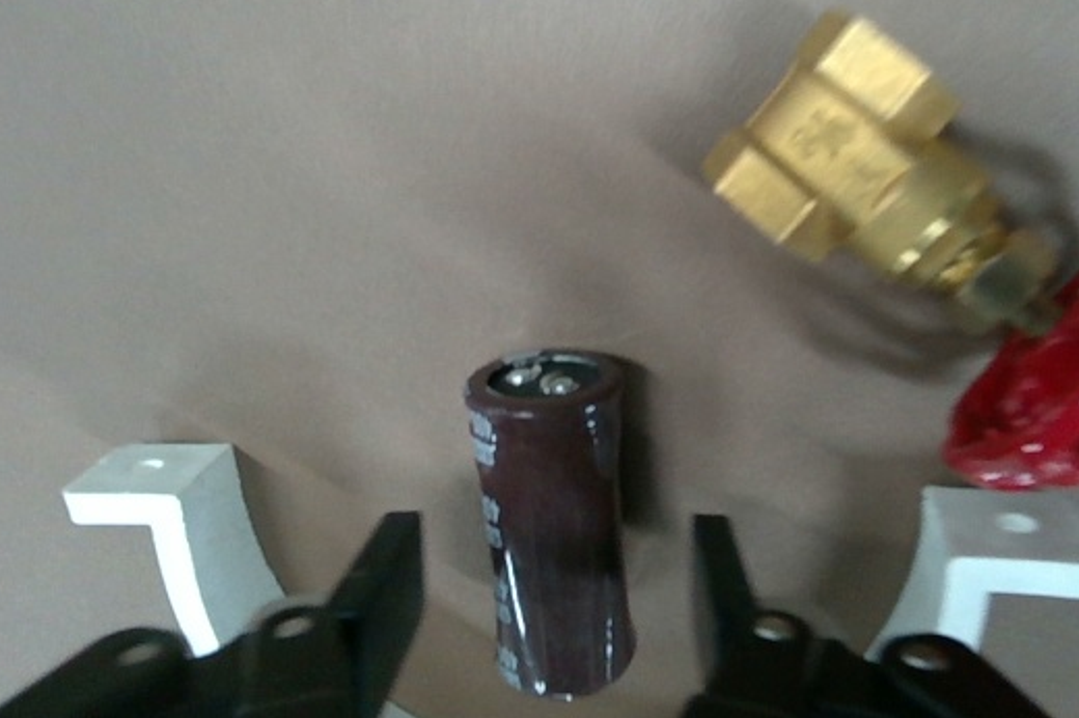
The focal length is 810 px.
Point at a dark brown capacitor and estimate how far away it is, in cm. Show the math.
Position in the image: (544, 409)
Endpoints: (541, 351), (558, 697)
Span in the image = √((558 − 541)² + (697 − 351)²) = 346 px
Actual span ≈ 6.3 cm
Depth = focal length × actual span ÷ span in the image = 810 × 6.3 ÷ 346 = 14.7 cm
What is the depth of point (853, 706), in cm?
10.5
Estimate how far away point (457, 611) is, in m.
0.186
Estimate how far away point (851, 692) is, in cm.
10.8
